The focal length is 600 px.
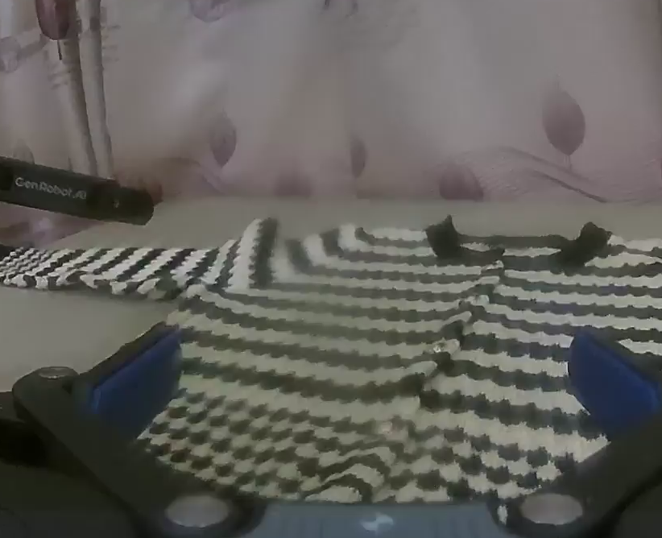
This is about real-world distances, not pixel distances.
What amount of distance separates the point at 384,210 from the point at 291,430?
1.528 ft

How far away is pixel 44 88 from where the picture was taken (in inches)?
43.07

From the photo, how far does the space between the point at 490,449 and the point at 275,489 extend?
0.114 m

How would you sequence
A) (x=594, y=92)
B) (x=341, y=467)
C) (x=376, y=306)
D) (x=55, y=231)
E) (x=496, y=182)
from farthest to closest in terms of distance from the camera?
1. (x=55, y=231)
2. (x=496, y=182)
3. (x=594, y=92)
4. (x=376, y=306)
5. (x=341, y=467)

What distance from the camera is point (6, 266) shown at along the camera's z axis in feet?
2.301

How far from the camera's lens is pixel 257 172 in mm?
929

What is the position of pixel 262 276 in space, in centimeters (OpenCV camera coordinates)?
(-6.5, 0.8, 56.6)

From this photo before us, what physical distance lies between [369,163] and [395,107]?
0.299ft

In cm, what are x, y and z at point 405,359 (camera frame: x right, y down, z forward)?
(4.9, 6.2, 39.8)

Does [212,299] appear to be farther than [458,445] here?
Yes

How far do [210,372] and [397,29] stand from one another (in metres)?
0.491

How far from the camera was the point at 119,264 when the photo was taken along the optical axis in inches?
27.01

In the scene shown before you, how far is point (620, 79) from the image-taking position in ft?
2.037

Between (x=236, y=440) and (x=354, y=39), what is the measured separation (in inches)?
21.30

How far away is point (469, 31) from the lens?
0.677 m

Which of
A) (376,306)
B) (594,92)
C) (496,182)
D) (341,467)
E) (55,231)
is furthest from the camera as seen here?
(55,231)

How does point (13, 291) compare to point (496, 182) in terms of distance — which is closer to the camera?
point (13, 291)

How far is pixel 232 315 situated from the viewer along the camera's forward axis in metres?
0.501

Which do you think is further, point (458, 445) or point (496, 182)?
point (496, 182)

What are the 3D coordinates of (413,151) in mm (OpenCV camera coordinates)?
(108, -155, 770)

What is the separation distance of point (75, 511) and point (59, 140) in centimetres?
122.7

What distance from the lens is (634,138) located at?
641 millimetres

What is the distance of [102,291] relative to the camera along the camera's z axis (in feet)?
2.028
